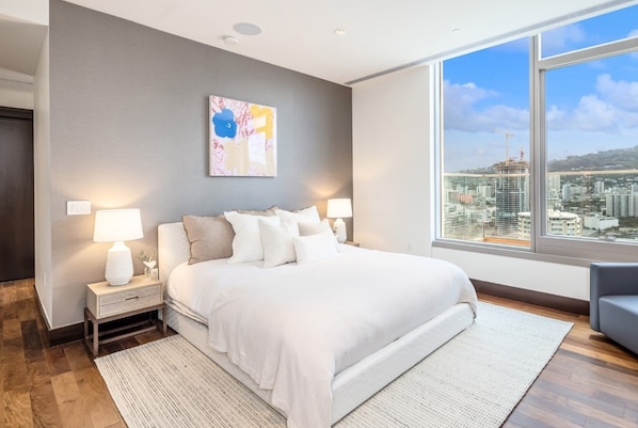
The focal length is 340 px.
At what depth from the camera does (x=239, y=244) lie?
3.22 m

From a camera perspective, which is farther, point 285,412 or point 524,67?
point 524,67

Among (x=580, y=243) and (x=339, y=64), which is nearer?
(x=580, y=243)

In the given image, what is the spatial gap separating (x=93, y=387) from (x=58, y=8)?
2.95 meters

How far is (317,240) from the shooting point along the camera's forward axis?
3237mm

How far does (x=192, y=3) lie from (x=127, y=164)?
1.52 m

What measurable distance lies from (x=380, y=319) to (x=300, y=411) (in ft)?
2.29

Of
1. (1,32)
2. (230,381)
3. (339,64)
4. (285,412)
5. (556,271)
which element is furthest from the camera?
(339,64)

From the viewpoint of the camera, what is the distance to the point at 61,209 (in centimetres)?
292

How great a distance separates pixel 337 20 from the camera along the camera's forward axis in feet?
10.6

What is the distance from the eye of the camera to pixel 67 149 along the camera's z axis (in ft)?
9.61

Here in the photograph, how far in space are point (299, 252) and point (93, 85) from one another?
2.31 meters

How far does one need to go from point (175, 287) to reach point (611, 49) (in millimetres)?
4645

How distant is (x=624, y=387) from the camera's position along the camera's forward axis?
83.2 inches

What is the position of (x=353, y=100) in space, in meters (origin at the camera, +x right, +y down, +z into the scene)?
(0.54, -1.76, 5.38)

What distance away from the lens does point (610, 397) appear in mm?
2026

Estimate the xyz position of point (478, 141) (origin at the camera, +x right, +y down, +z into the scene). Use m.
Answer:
(2.01, -0.91, 4.29)

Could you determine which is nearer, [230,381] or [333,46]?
[230,381]

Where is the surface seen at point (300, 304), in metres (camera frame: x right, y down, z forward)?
(-0.11, 0.53, 2.02)

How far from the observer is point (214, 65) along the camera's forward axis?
3.82m

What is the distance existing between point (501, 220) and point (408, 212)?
116 cm

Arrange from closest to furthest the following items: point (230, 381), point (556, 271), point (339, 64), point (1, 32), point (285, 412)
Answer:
point (285, 412) → point (230, 381) → point (1, 32) → point (556, 271) → point (339, 64)

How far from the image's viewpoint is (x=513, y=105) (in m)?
3.96
